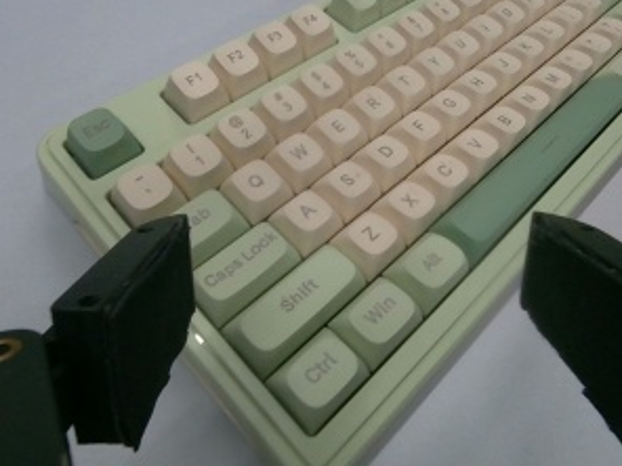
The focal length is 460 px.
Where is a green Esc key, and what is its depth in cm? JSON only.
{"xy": [101, 145], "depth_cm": 14.4}
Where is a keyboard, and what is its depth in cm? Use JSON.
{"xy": [433, 108], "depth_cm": 17.4}
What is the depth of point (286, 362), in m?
0.12
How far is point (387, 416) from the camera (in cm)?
12.0
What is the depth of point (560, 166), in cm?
16.6
